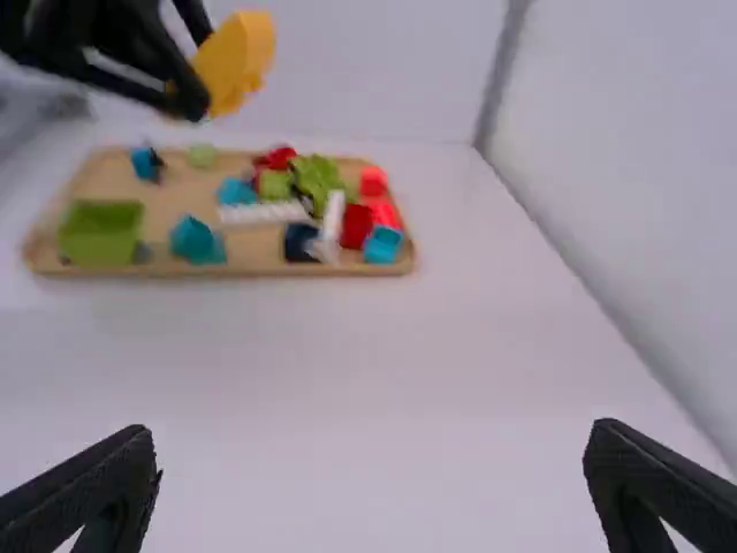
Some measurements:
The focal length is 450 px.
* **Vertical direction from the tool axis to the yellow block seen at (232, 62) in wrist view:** up
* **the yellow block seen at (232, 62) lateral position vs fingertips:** 6.3 centimetres left
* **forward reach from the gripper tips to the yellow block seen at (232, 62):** 15.3 centimetres
